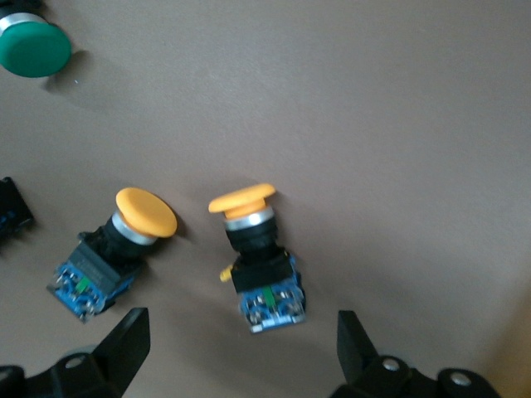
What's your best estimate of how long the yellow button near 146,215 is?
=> approx. 0.038 meters
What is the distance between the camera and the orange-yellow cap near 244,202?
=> approx. 0.170 meters
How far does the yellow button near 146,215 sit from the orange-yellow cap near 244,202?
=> approx. 0.055 meters
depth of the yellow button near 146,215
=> approx. 0.175 meters
